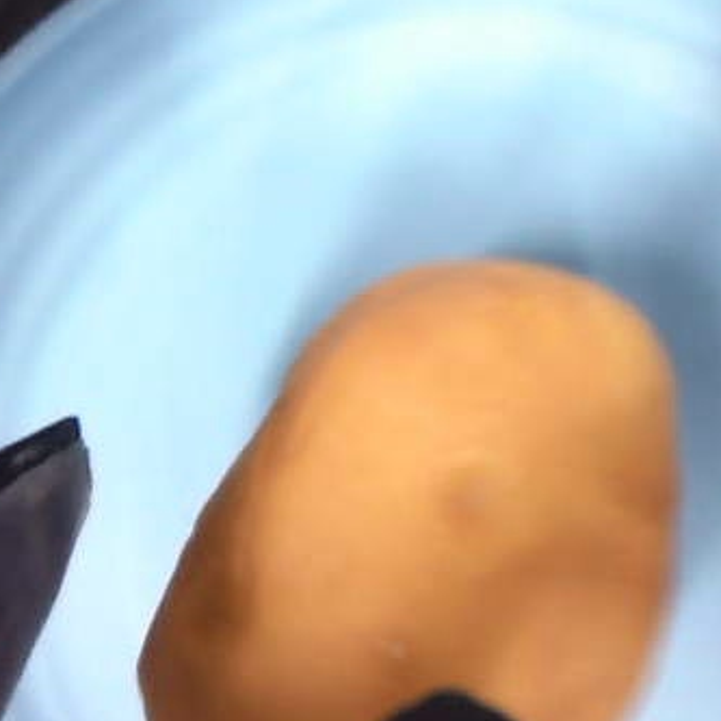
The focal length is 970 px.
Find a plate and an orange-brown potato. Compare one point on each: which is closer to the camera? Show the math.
Plate: pixel (356, 81), depth ≈ 17.6 cm
Orange-brown potato: pixel (442, 514), depth ≈ 11.1 cm
Comparison: 11.1 < 17.6
Closer to the camera: orange-brown potato
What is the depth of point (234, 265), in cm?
17.4
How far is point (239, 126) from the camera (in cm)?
17.5
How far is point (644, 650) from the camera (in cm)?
11.5
